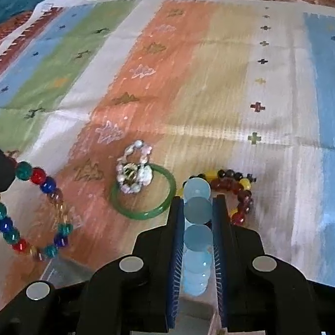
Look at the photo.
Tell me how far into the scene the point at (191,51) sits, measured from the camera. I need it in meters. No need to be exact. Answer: 0.49 meters
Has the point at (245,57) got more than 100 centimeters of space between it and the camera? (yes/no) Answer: no
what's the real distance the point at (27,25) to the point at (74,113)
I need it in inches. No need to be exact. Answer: 18 inches
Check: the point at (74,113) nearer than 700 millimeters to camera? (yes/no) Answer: yes
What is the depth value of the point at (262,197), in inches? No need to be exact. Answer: 12 inches
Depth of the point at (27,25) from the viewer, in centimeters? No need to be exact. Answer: 69 centimeters
